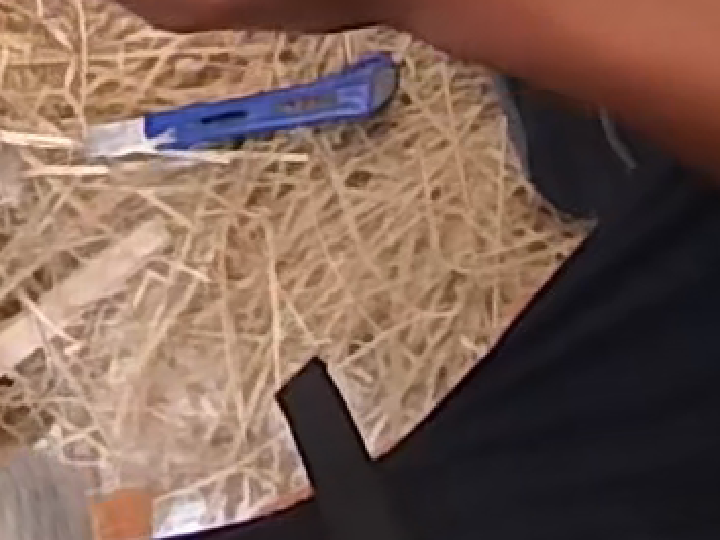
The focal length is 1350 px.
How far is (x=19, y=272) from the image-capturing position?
0.789m

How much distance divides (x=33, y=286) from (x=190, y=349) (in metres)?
0.098

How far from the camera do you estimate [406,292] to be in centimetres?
79.8

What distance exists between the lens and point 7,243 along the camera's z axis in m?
0.797

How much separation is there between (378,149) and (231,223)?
3.75 inches

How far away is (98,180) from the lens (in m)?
0.783

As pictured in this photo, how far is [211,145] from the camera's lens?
76.7cm

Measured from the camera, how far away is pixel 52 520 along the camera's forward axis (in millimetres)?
262

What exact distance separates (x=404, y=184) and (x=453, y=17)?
49.7 centimetres

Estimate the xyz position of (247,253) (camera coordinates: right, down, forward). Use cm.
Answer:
(-6.4, -0.9, 78.5)

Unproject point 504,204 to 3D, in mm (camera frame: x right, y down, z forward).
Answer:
(86, -39, 797)

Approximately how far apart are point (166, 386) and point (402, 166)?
0.641ft

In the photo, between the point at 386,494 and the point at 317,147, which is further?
the point at 317,147

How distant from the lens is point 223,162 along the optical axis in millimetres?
768

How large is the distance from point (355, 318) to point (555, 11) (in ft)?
1.673

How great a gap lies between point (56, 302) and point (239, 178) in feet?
0.431

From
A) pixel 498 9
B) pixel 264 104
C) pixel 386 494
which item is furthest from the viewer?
pixel 264 104

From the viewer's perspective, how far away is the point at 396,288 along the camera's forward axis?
79.7cm

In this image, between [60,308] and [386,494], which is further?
[60,308]

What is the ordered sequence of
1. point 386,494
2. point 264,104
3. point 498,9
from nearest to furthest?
point 498,9 < point 386,494 < point 264,104

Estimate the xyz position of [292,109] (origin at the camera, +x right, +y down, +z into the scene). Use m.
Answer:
(-0.037, -0.090, 0.760)

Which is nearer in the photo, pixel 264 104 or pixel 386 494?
pixel 386 494

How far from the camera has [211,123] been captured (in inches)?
30.08
